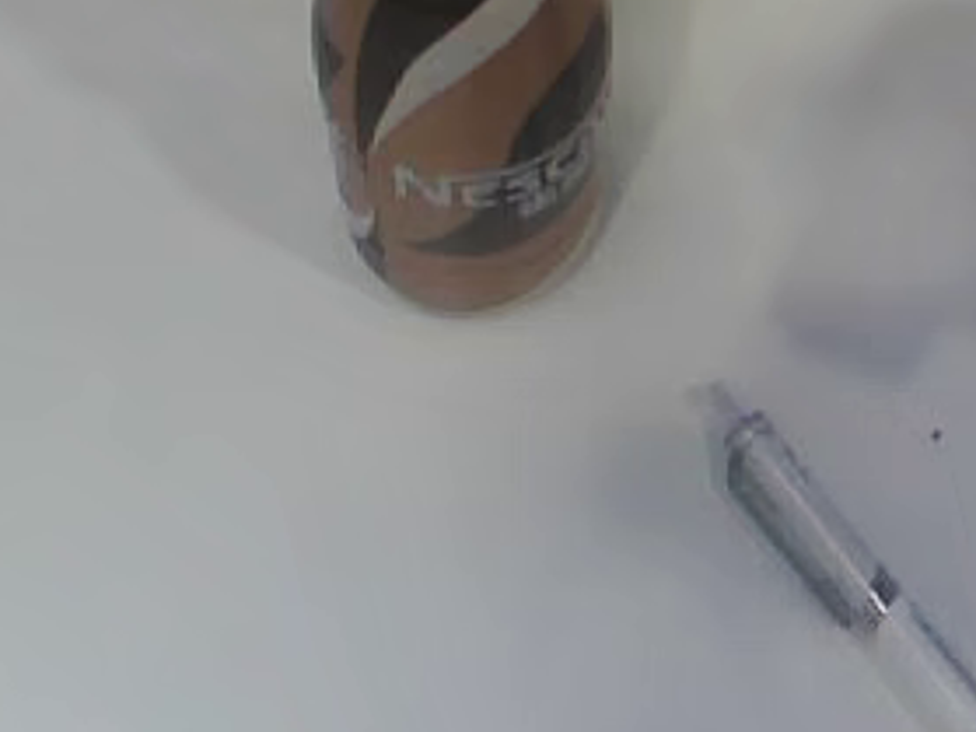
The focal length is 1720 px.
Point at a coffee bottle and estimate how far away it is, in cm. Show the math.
Pixel: (463, 61)
Edges: (313, 38), (610, 38)
Apparent size = 610 - 313 = 297 px
Real size ~ 5.4 cm
Distance from the camera = focal length * real size / apparent size = 1720 * 5.4 / 297 = 31.3 cm
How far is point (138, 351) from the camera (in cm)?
38.7
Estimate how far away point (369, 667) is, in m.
0.36
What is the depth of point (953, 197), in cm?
39.7
